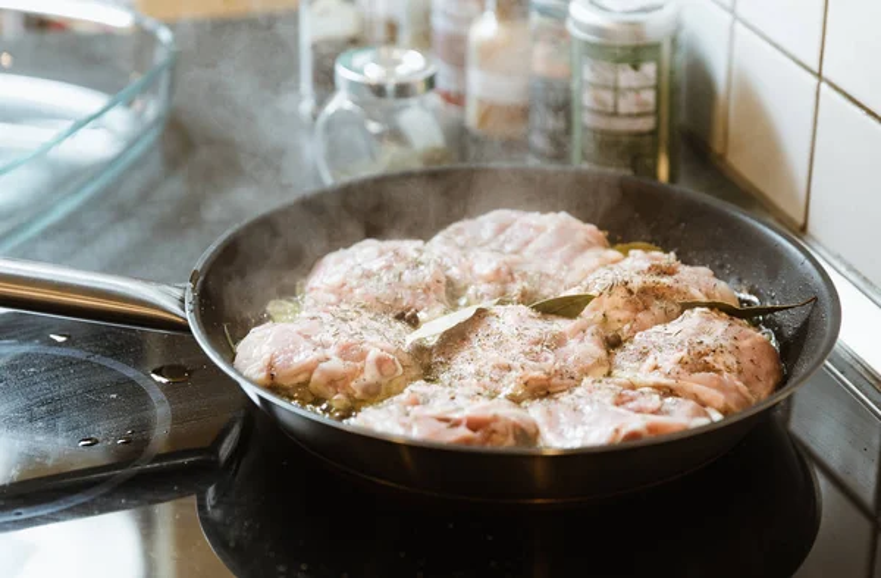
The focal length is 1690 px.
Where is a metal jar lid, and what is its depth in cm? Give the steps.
Location: (383, 72)
Endpoints: (334, 71), (436, 74)
Apparent size = √((436 - 334)² + (74 - 71)²) = 102 px
Real size ≈ 5.6 cm
Depth = focal length · real size / apparent size = 1690 · 5.6 / 102 = 92.8 cm
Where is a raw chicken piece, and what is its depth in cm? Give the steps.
Location: (611, 415)
Endpoints: (529, 414), (708, 412)
Apparent size = √((708 - 529)² + (414 - 412)²) = 179 px
Real size ≈ 7.2 cm
Depth = focal length · real size / apparent size = 1690 · 7.2 / 179 = 68.0 cm
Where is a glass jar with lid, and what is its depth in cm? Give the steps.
Location: (382, 116)
Endpoints: (322, 176), (433, 65)
Apparent size = √((433 - 322)² + (176 - 65)²) = 157 px
Real size ≈ 9.1 cm
Depth = focal length · real size / apparent size = 1690 · 9.1 / 157 = 98.0 cm
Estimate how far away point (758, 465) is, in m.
0.710
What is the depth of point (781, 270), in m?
0.777
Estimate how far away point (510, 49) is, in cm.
96.1
